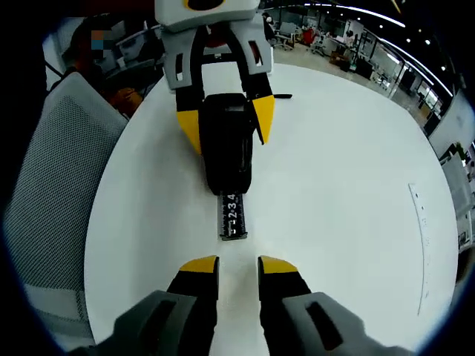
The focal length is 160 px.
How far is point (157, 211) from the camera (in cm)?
15.9
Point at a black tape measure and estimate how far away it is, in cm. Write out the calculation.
Position in the image: (233, 224)
Opposite edges: (228, 193), (234, 240)
Size in pixels = sqrt((234 - 228)^2 + (240 - 193)^2) = 47 px
Physical size: about 4.6 cm
Distance from the camera = focal length * physical size / size in pixels = 160 * 4.6 / 47 = 15.7 cm
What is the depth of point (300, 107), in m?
0.255
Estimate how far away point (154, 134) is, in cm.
21.8
